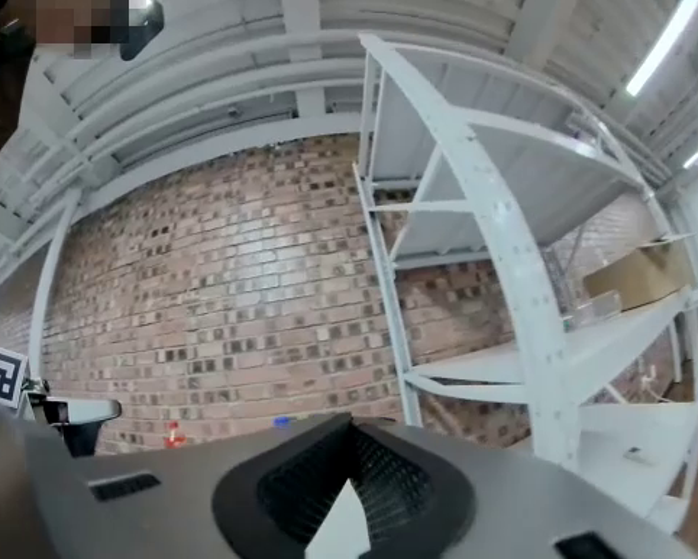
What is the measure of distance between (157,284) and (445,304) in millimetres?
1286

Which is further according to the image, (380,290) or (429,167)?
(380,290)

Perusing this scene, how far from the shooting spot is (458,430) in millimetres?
632

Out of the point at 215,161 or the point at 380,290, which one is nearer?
the point at 380,290

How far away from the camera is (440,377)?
0.474 metres

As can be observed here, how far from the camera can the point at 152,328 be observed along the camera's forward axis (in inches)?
29.80

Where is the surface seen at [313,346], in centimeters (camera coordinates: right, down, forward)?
(-12.9, 24.1, 75.2)

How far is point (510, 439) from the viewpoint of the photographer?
2.001 feet

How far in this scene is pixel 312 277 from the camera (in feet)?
2.794

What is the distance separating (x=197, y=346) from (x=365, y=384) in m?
0.671

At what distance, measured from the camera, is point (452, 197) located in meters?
0.507

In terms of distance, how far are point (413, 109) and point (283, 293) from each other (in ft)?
2.748

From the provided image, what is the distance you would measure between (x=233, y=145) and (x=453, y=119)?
1.252m

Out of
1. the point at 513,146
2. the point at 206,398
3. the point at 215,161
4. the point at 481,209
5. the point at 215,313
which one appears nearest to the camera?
the point at 481,209

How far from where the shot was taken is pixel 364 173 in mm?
961

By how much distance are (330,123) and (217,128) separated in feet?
2.383

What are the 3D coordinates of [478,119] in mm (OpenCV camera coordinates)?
(218, -280, 304)

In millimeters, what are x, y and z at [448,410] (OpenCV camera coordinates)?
(362, 467, 661)

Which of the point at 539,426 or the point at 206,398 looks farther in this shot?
the point at 206,398

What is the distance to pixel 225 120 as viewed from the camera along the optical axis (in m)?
1.179

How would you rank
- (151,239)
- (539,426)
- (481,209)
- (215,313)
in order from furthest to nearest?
1. (151,239)
2. (215,313)
3. (481,209)
4. (539,426)

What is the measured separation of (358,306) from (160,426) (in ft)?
3.168

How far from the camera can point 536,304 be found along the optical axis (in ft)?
0.595
